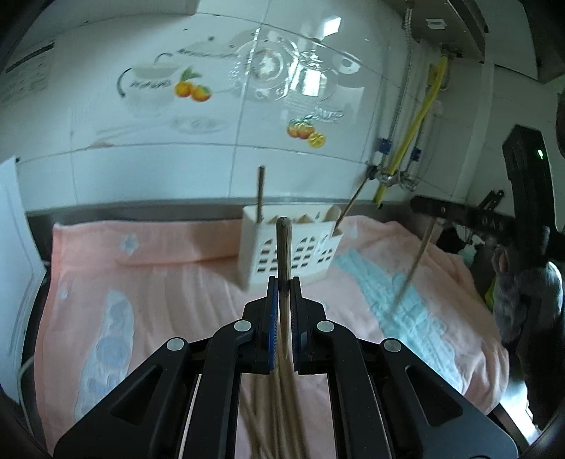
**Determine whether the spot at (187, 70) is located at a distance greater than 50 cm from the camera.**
No

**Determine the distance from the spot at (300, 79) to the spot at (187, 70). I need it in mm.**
About 217 mm

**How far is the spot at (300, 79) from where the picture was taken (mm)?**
About 356 mm

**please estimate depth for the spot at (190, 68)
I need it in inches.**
About 10.5 in

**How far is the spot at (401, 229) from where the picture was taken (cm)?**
About 66.4 cm

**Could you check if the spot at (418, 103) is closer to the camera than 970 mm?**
Yes

